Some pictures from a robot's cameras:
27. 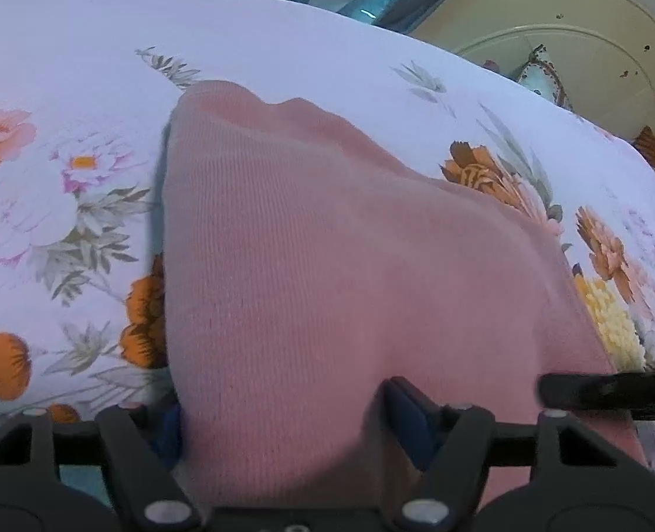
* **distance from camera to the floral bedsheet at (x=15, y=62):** 20 cm
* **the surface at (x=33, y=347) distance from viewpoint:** 13 cm
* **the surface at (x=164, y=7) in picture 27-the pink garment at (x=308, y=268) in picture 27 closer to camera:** the pink garment at (x=308, y=268) in picture 27
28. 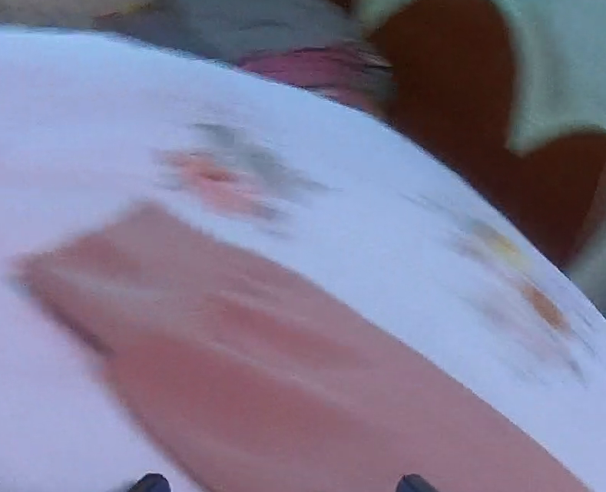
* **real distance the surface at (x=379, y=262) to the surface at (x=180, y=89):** 19 cm
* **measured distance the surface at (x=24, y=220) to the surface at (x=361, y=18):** 177 cm
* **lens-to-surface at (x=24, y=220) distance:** 21 cm
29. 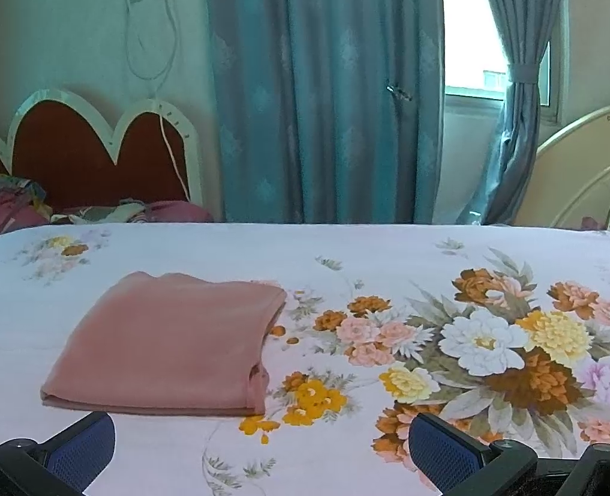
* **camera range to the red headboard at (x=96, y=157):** 179 cm
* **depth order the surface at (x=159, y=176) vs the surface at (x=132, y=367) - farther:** the surface at (x=159, y=176)
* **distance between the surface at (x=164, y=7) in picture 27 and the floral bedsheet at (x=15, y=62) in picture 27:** 14 cm
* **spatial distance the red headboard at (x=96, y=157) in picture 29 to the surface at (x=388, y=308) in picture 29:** 170 cm
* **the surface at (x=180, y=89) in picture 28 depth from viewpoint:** 39 cm
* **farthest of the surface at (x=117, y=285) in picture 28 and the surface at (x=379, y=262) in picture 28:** the surface at (x=379, y=262) in picture 28
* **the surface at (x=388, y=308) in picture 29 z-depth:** 50 cm
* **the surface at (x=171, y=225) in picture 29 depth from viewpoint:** 90 cm
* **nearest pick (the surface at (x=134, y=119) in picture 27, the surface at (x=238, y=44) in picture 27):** the surface at (x=134, y=119) in picture 27
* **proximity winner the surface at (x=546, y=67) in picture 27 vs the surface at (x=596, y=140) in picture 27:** the surface at (x=596, y=140) in picture 27
